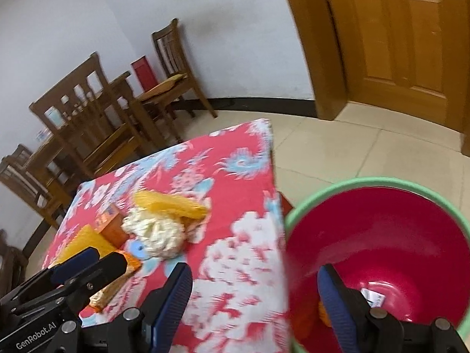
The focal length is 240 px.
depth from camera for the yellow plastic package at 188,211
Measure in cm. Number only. 27.5
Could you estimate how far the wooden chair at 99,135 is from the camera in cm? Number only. 97.6
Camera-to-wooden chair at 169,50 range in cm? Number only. 150.3
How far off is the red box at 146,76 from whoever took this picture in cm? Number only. 188.5
